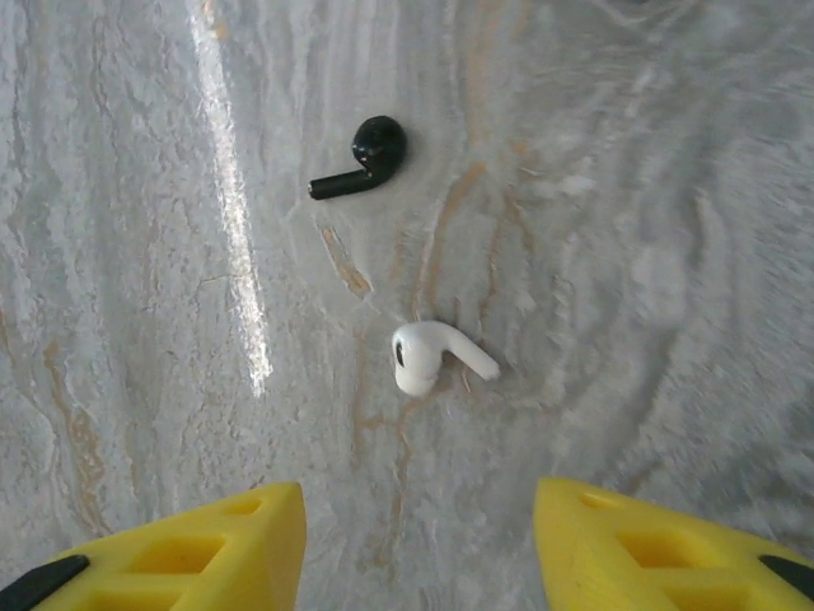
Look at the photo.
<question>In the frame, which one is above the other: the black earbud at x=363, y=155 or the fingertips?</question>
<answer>the black earbud at x=363, y=155</answer>
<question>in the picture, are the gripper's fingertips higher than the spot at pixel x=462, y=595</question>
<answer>yes</answer>
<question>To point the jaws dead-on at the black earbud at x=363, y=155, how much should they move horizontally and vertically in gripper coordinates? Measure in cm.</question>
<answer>left by 1.3 / up by 5.1</answer>
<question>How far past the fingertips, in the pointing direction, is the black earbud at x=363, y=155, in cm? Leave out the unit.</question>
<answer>7.3</answer>
